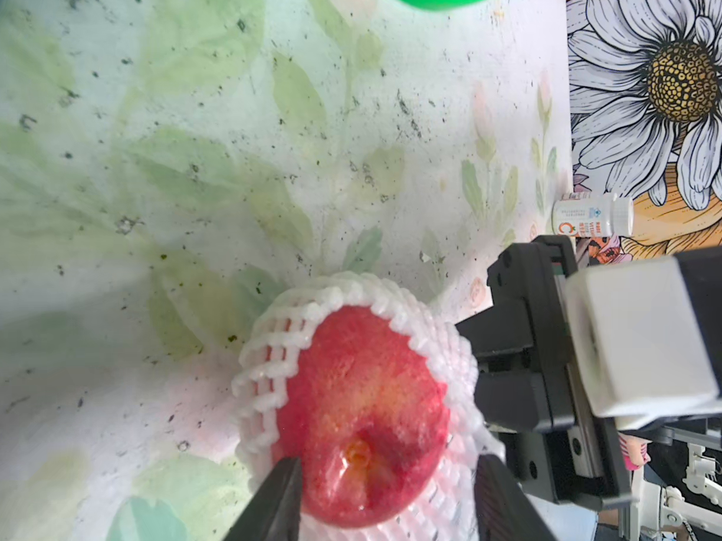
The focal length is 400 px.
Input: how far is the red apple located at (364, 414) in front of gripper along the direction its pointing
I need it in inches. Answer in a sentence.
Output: Ignoring sideways offset, the red apple located at (364, 414) is ahead of the fingertips along the gripper's pointing direction by 0.5 in.
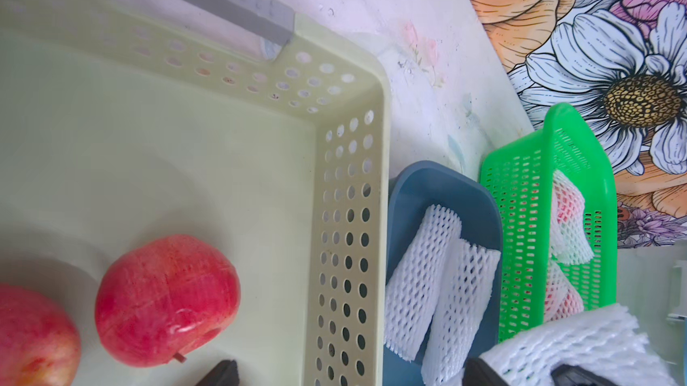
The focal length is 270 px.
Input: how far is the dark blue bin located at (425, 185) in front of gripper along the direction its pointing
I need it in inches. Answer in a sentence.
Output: Ignoring sideways offset, the dark blue bin located at (425, 185) is ahead of the fingertips along the gripper's pointing direction by 7.4 in.
